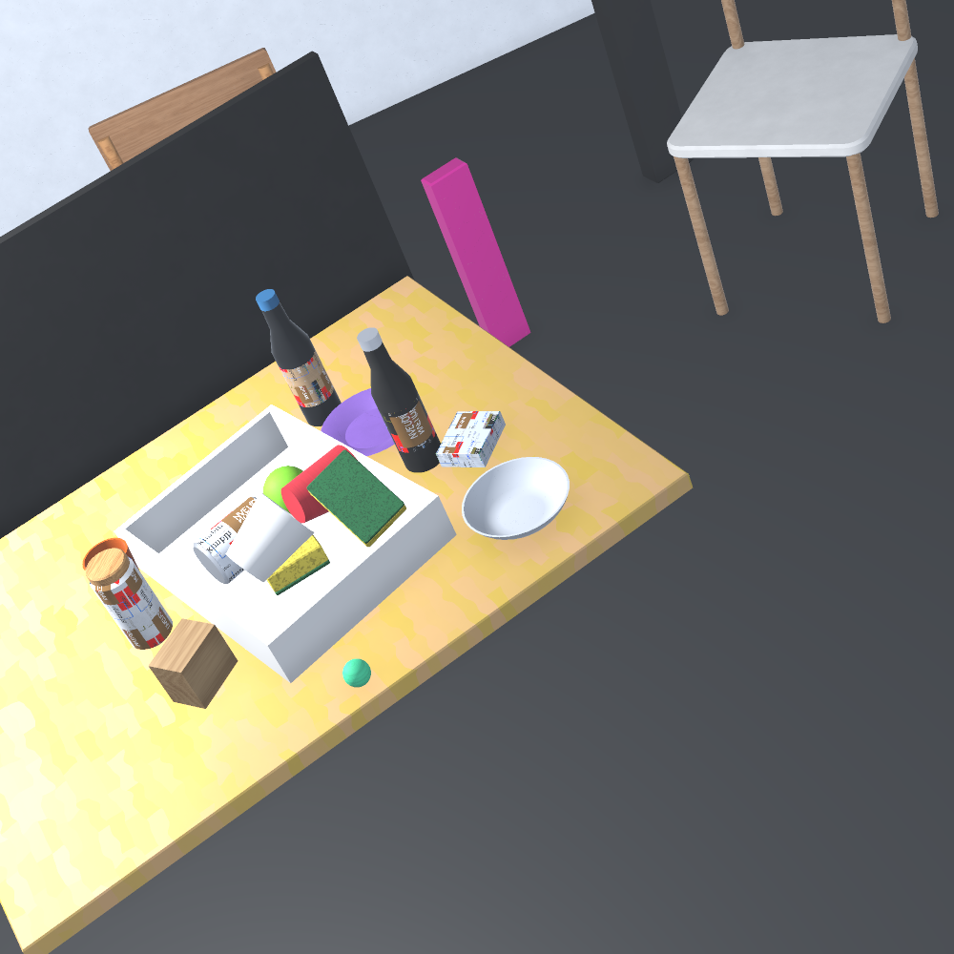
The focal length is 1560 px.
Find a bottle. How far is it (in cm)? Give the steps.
Position in the image: (400, 405)
Endpoints: (377, 408), (416, 390)
Size in the image = sqrt((416 - 377)^2 + (408 - 390)^2) = 43 px
Real size: about 5.9 cm
Distance = focal length * real size / size in the image = 1560 * 5.9 / 43 = 214.0 cm
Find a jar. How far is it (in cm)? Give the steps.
Position in the image: (129, 598)
Endpoints: (109, 612), (148, 586)
Size in the image = sqrt((148 - 109)^2 + (612 - 586)^2) = 47 px
Real size: about 6.1 cm
Distance = focal length * real size / size in the image = 1560 * 6.1 / 47 = 202.5 cm
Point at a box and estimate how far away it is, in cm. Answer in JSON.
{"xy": [470, 439], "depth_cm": 219.6}
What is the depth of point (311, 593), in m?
2.104
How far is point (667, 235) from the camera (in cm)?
389.4
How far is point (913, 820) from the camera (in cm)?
248.8
